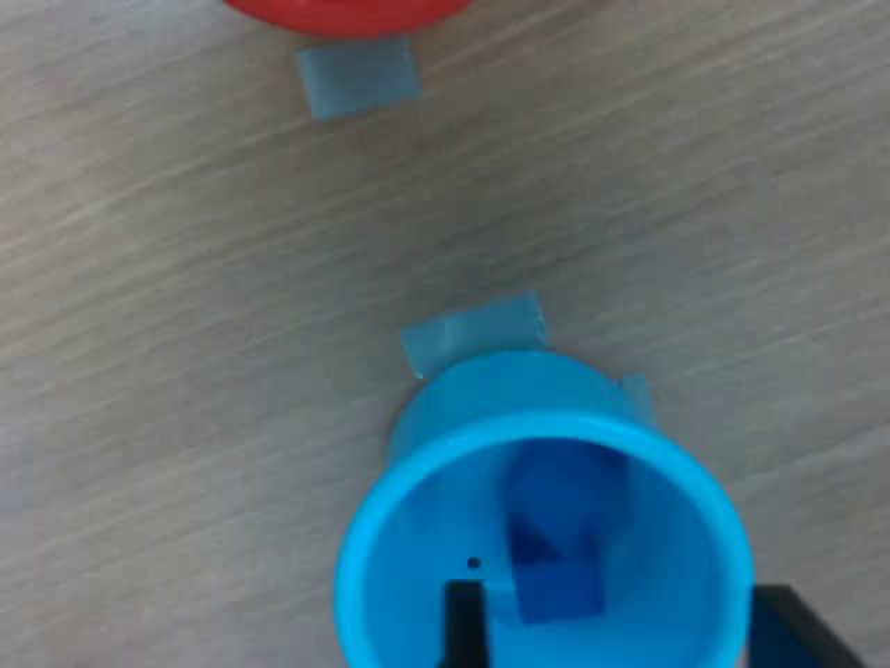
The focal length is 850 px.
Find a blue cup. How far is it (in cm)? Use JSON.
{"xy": [427, 528], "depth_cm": 27.0}
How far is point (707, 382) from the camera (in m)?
0.266
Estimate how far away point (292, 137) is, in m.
0.244
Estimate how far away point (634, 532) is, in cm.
25.6
